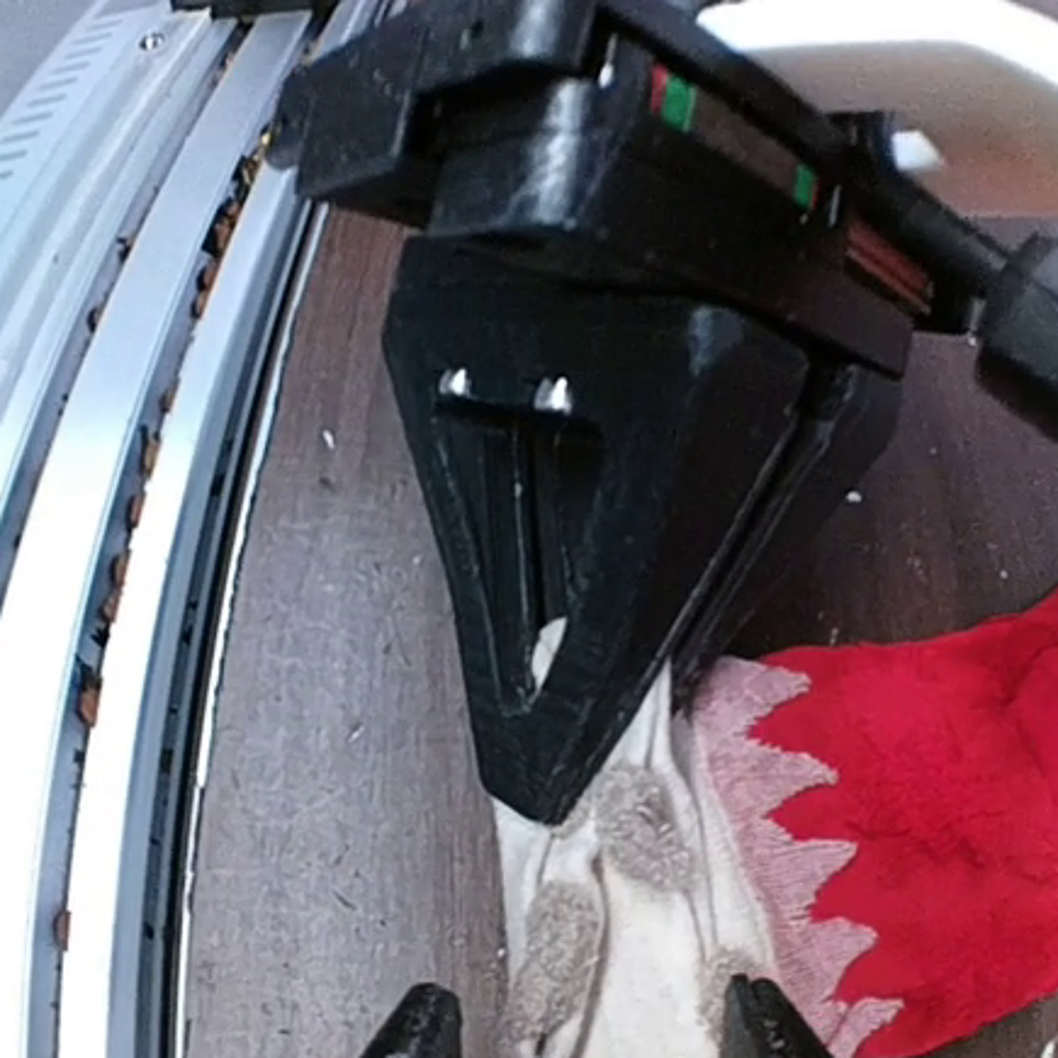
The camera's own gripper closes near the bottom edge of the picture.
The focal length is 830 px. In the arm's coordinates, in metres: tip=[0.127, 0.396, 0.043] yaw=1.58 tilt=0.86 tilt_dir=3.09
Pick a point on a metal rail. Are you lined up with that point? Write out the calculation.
Metal rail: pixel (76, 728)
Where the gripper would land if it went straight down: (588, 1016)
Offset right in the image ≈ -0.096 m
Offset up in the image ≈ 0.044 m
Image right, in the arm's axes = (cos(yaw), sin(yaw)) = (cos(1.58), sin(1.58)) = (-0.009, 1.000)
Image up, in the arm's axes = (-sin(yaw), cos(yaw)) = (-1.000, -0.009)
Move = offset right · image right + offset up · image up = -0.096 · (-0.009, 1.000) + 0.044 · (-1.000, -0.009) = (-0.043, -0.096) m
Target = tip + move = (0.127, 0.396) + (-0.043, -0.096) = (0.084, 0.300) m
Length of the move = √((-0.043)² + (-0.096)²) = 0.105 m
Lined up (within 0.02 m)? 0.105 ≥ 0.02, so no
